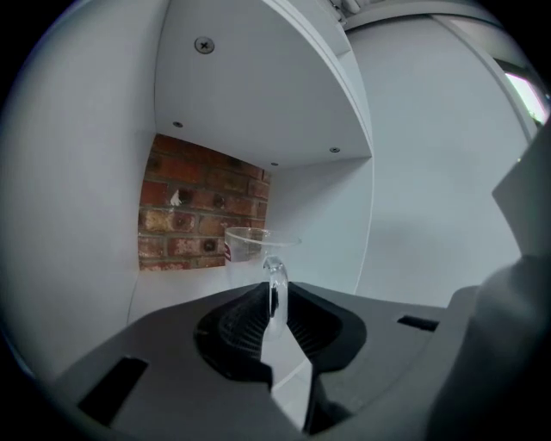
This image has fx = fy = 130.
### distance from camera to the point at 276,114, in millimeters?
I'd say 119 mm.

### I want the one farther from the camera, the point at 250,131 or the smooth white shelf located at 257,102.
The point at 250,131 is the farther one.

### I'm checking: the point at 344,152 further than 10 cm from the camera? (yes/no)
Yes.

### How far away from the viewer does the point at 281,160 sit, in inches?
Maybe 9.6 in.

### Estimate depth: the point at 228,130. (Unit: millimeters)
About 156 mm from the camera.

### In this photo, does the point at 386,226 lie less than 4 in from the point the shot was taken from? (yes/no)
No.

